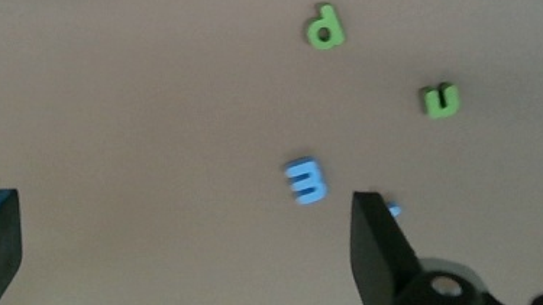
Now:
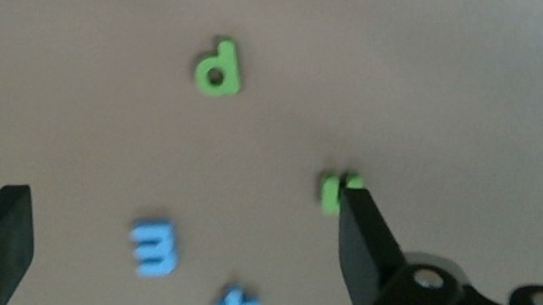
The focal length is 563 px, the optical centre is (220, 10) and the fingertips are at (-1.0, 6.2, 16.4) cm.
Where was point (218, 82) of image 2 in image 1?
[327, 37]
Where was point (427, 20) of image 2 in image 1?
out of view
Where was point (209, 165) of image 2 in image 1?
[334, 104]
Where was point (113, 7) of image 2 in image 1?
[233, 2]
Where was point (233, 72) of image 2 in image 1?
[337, 27]
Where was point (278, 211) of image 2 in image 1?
[396, 129]
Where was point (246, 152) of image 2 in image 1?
[361, 87]
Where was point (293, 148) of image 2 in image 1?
[396, 75]
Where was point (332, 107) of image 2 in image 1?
[418, 36]
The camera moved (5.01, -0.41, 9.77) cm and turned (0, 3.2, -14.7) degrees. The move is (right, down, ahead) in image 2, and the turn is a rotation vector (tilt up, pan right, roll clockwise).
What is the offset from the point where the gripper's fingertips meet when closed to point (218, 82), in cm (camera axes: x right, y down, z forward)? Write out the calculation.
Match in image 1: (327, 37)
Lens distortion: small
Without the rotation = (327, 37) rotated by (0, -3.2, 14.7) degrees = (285, 59)
Disparity in x = 285 - 218 = 67 px
Pixels from centre = 285 - 220 = 65 px
Depth = (focal length × move right - pixels from centre × move ahead) / disparity = (563 × 5.01 - 65 × 9.77) / 67 = (2820.63 - 635.05) / 67 = 2185.58 / 67 = 32.6 cm
Right of the camera = (x - centre x) × depth / focal length = (218 - 220) × 32.6 / 563 = -0.1 cm
Down from the camera = (y - centre y) × depth / focal length = (82 - 10) × 32.6 / 563 = 4.2 cm
Offset = (right, down, depth) - fingertips = (-0.1, 4.2, 32.6) - (-1.0, 6.2, 16.4) = (0.9, -2.0, 16.2) cm
Between the fingers? no
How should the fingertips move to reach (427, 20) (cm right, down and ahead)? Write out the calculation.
Match in image 1: out of view, so can't triangulate
Estimated depth ≈ 31.6 cm
Right of the camera = (x - centre x) × depth / focal length = (427 - 220) × 31.6 / 563 = 11.6 cm
Down from the camera = (y - centre y) × depth / focal length = (20 - 10) × 31.6 / 563 = 0.6 cm
Offset = (right, down, depth) - fingertips = (11.6, 0.6, 31.6) - (-1.0, 6.2, 16.4) = (12.6, -5.6, 15.2) cm
Between the fingers? no
